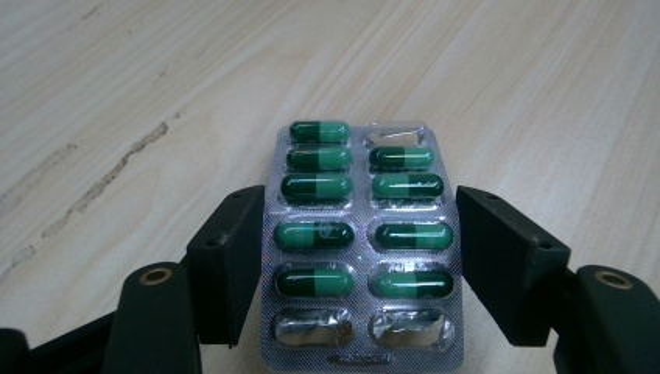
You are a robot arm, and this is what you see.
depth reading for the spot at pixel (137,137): 141 mm.
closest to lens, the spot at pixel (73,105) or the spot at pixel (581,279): The spot at pixel (581,279).
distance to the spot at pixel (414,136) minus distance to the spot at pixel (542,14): -66 mm.
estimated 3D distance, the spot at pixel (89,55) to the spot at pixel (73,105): 28 mm.
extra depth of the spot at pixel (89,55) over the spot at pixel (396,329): 80 mm.
